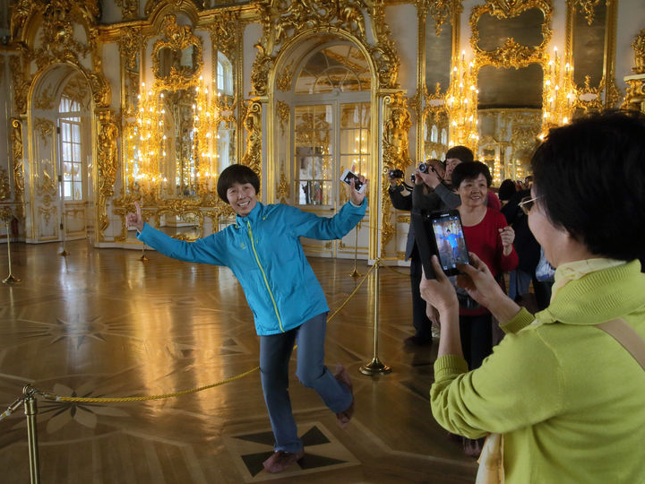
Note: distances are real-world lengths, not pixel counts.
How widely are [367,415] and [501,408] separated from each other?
275 cm

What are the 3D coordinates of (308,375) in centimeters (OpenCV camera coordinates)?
(-7, 66, 282)

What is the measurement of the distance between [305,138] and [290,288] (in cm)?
868

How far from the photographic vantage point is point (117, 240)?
12.6 meters

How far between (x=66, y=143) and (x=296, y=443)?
13.4 meters

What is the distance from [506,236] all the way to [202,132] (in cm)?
940

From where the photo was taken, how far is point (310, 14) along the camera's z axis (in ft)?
33.1

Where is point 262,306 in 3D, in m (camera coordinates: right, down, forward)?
(-0.30, 0.32, 2.82)

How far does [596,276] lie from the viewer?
3.38 ft

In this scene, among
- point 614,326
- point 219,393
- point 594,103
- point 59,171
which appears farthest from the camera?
point 59,171

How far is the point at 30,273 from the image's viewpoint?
9.20 metres

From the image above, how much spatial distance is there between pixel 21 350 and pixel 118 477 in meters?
2.66

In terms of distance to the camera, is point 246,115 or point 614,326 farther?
point 246,115

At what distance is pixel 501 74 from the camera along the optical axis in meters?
9.52

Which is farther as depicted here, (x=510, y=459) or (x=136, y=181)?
(x=136, y=181)

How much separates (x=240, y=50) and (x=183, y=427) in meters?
9.21

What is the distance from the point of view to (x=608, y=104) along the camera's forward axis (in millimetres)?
8418

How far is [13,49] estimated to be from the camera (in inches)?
526

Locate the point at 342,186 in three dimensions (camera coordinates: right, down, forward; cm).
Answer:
(39, -106, 1098)

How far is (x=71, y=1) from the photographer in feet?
40.1

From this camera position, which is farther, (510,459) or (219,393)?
(219,393)

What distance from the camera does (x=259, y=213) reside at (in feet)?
9.50

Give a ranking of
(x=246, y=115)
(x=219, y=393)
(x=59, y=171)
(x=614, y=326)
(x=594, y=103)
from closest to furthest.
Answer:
(x=614, y=326)
(x=219, y=393)
(x=594, y=103)
(x=246, y=115)
(x=59, y=171)
